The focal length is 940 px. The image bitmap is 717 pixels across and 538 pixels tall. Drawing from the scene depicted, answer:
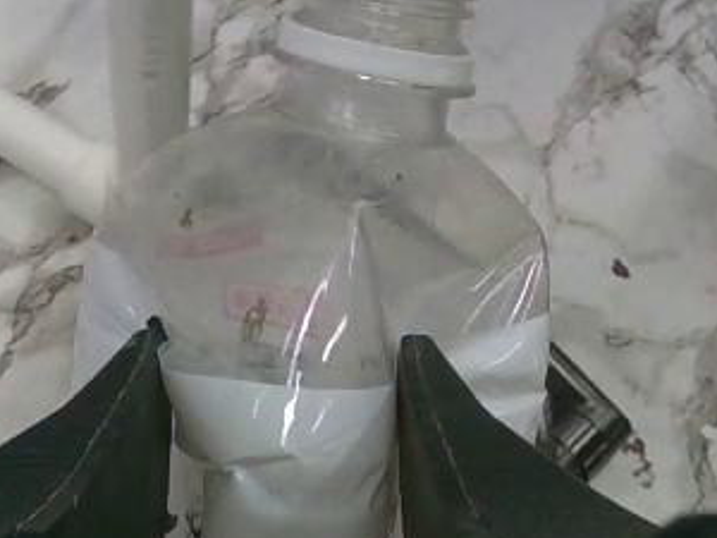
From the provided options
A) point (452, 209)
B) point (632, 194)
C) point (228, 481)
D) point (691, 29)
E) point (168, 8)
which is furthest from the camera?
point (691, 29)

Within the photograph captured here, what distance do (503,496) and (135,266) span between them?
7.6 centimetres

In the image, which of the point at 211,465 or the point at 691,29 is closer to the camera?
the point at 211,465

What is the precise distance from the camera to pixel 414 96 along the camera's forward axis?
0.137 m

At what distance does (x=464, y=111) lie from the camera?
438mm

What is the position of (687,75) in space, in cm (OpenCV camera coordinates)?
(16.4, -9.7, 47.0)

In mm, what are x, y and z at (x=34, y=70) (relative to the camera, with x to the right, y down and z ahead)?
(-145, -89, 411)

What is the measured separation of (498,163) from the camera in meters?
0.427

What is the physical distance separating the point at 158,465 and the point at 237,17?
35.3 cm

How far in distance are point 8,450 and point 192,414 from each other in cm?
3.4

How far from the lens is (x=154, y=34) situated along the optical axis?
25.9 cm

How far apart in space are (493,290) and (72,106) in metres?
0.301

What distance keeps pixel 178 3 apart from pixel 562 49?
0.859 feet

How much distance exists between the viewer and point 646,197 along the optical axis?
0.431 m

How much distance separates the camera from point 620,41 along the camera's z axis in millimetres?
473

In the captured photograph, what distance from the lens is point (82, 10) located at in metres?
0.429

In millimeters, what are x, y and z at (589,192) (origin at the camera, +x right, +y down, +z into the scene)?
(104, -35, 428)

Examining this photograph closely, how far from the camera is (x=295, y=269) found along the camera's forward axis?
5.24 inches

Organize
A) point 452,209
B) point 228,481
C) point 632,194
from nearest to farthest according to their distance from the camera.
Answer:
point 228,481
point 452,209
point 632,194

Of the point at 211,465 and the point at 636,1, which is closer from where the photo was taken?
the point at 211,465

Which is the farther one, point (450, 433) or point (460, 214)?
point (460, 214)

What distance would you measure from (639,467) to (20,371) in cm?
24.1

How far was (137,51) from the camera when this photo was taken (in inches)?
10.40
